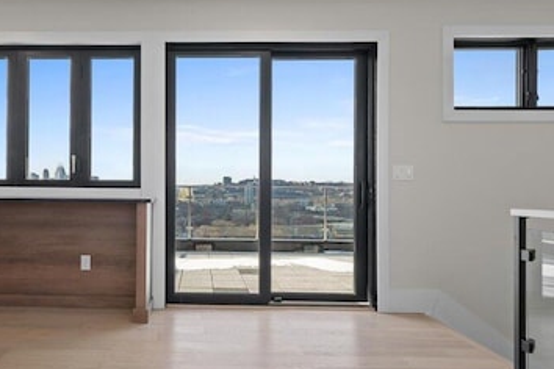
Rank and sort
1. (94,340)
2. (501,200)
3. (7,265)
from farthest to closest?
(501,200) → (7,265) → (94,340)

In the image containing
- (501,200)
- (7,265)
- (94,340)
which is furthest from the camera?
(501,200)

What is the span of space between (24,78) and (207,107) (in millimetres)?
1601

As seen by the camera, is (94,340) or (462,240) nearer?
(94,340)

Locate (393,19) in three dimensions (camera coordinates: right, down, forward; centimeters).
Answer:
(92, -136, 418)

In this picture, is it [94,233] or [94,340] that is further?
[94,233]

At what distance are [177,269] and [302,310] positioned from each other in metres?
1.10

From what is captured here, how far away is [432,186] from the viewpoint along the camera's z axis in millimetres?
4211

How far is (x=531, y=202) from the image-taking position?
4301 mm

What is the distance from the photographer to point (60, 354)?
2614 mm

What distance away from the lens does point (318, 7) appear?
4082 millimetres

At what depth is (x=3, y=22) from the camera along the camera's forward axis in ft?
12.0

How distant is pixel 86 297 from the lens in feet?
12.2

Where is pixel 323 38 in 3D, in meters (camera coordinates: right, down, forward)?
(0.35, -1.21, 4.08)

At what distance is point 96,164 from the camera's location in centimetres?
389

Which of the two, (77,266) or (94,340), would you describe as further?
(77,266)

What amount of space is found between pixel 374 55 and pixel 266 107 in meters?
1.01

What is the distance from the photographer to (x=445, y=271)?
4.20m

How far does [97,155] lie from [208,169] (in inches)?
38.2

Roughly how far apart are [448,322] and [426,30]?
239 cm

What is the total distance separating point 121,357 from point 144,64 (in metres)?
2.36

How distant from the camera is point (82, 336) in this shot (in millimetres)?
2968

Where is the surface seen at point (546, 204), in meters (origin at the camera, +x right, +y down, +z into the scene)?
(2.13, 0.16, 4.32)
